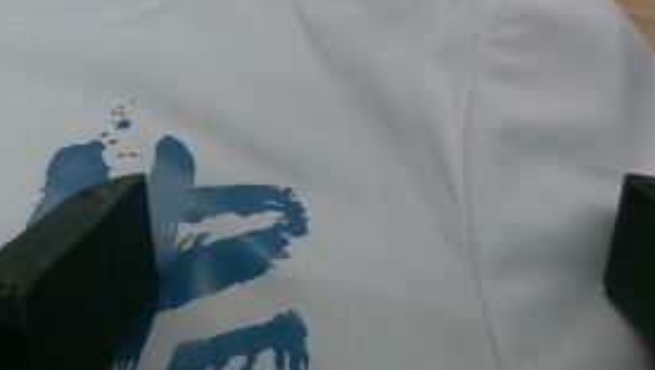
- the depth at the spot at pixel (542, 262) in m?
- 0.088 m
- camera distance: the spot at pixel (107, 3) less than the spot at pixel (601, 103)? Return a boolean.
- False
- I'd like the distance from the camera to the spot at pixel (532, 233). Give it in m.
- 0.089 m
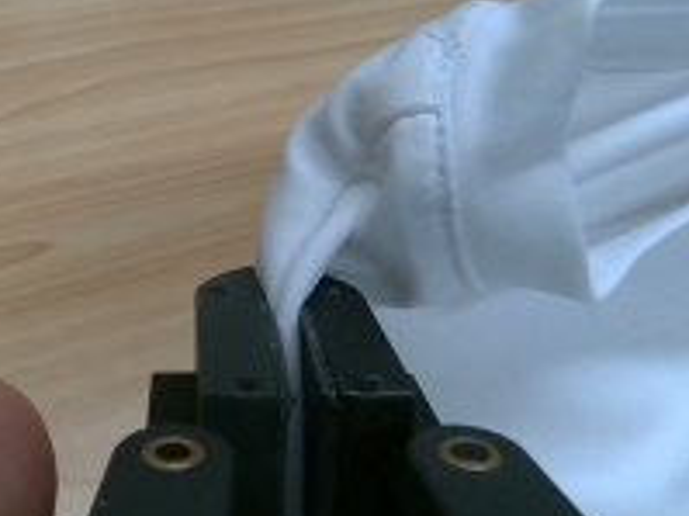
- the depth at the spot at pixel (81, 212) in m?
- 0.195 m
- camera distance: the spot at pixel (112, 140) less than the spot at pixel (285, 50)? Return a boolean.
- True
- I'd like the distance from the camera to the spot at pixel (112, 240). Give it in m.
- 0.193 m
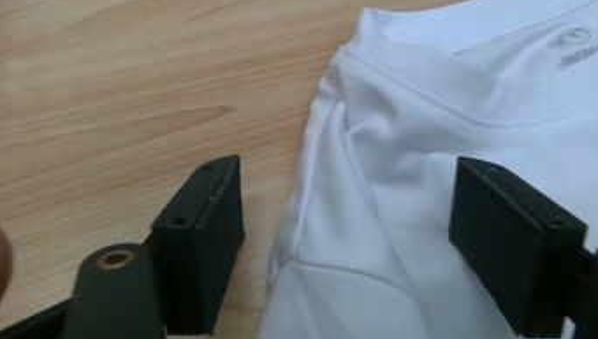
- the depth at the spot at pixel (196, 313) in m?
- 0.070 m
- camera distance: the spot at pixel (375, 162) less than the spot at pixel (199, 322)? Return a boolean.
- False
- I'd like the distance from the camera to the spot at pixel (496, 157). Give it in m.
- 0.104 m
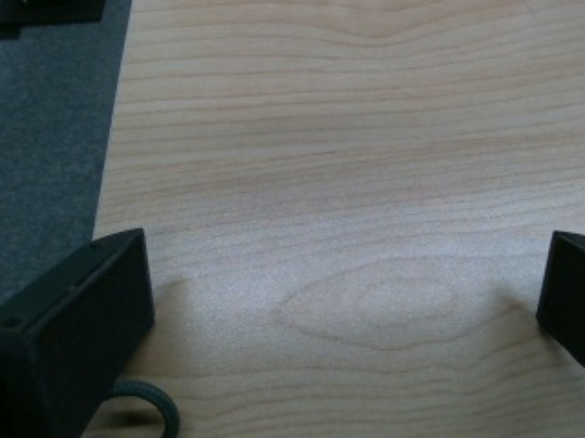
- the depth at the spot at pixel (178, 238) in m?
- 0.108 m
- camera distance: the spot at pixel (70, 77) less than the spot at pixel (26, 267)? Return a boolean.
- False
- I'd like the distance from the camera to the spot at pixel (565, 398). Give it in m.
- 0.086 m
